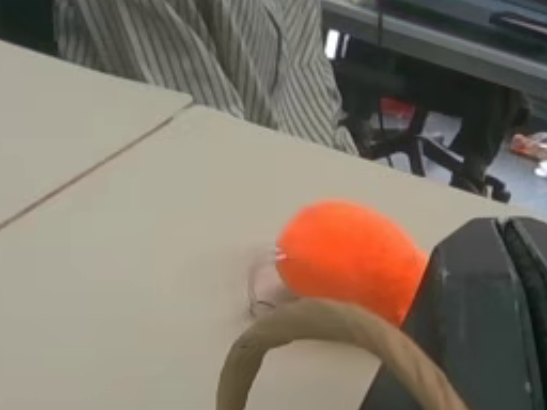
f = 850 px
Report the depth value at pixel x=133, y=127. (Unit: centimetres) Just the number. 68.3
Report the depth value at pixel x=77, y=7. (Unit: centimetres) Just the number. 97.0
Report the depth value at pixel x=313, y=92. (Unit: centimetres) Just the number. 116.1
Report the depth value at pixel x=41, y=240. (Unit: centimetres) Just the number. 50.8
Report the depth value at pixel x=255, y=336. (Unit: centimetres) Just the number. 9.1
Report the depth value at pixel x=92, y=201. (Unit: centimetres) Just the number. 55.8
